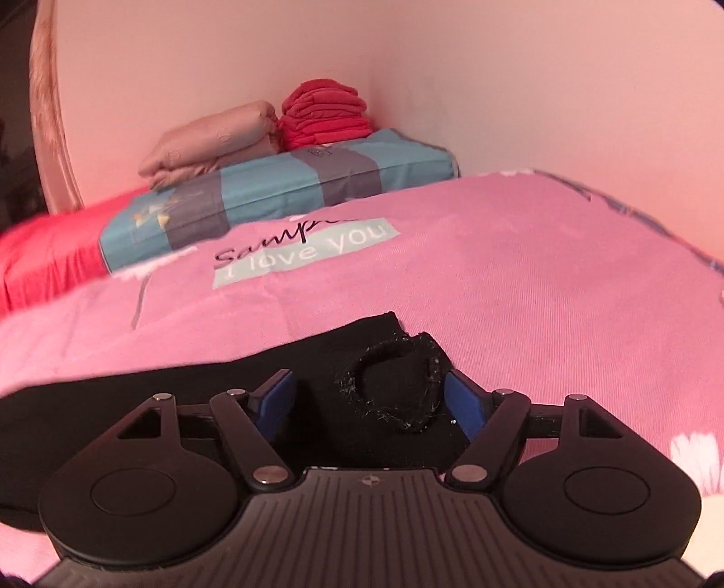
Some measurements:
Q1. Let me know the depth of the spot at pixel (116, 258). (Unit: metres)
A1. Roughly 0.67 m.

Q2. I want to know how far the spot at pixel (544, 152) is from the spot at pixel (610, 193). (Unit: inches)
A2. It's about 7 in.

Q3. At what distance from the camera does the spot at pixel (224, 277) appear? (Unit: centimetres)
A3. It's 30 cm away.

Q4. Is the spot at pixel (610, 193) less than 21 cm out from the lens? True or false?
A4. False.

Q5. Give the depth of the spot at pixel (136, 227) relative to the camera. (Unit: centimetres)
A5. I'd say 69 cm.

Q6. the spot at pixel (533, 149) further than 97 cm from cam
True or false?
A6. False.

